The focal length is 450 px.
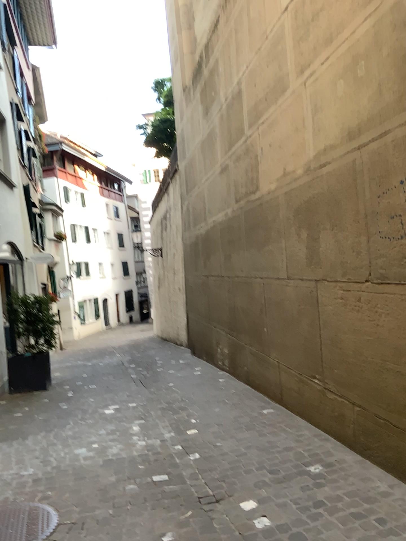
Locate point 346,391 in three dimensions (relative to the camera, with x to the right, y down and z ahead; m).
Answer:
(1.09, 0.96, 3.39)

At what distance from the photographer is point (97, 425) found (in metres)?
4.71

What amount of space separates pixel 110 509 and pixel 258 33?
4550 mm

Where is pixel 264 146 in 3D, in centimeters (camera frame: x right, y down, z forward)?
(66, -126, 478)

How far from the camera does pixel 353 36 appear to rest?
294cm

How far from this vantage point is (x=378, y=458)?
3.02 metres

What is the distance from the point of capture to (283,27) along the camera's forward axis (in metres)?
4.04

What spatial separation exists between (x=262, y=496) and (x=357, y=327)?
129 cm

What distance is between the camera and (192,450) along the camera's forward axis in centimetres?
378

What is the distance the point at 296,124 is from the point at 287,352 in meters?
2.21

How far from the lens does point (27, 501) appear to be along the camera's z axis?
10.2ft

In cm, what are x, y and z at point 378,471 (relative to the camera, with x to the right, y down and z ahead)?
(115, 135, 294)

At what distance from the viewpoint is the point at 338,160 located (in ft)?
10.7

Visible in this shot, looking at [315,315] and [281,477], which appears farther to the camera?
[315,315]

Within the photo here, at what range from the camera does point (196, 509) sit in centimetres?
277

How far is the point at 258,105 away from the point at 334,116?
1772mm

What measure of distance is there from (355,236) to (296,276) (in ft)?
3.75

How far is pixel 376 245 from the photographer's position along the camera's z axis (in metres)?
2.88

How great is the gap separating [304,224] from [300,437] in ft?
5.95
